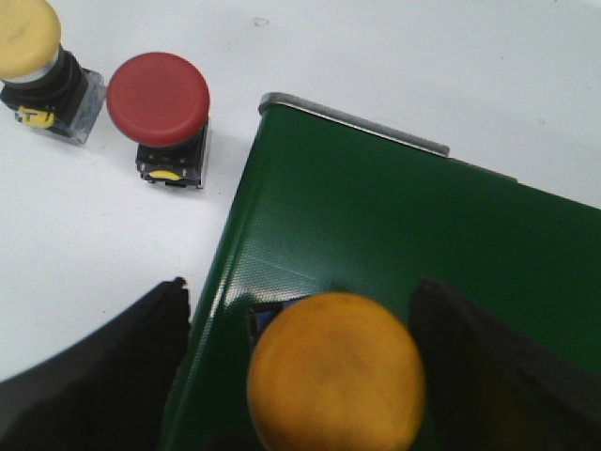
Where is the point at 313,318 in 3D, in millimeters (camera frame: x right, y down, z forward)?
(3, 24, 98)

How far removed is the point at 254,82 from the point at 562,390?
22.9cm

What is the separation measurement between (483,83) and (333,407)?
251 mm

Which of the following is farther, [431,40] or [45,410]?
[431,40]

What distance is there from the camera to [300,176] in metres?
0.183

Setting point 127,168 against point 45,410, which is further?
point 127,168

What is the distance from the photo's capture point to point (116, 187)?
9.50 inches

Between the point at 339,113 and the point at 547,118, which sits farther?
the point at 547,118

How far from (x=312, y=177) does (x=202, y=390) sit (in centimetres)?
8.8

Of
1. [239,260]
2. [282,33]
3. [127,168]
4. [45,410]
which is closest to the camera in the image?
[45,410]

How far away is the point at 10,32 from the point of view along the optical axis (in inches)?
6.89

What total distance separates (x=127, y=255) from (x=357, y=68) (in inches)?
6.60

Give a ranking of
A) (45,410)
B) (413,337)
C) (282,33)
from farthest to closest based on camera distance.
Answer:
(282,33) → (413,337) → (45,410)

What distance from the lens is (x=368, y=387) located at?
92 mm

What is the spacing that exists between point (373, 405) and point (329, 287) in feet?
0.278

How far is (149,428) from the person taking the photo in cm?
9.8

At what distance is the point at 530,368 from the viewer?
0.249 ft

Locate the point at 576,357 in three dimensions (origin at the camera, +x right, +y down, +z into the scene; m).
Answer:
(0.108, 0.060, 0.182)

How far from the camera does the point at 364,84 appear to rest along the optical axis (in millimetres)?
275

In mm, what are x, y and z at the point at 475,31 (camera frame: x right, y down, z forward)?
(110, -110, 294)

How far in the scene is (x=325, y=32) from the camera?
10.99 inches

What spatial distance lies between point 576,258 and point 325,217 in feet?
0.346

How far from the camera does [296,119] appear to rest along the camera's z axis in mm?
188
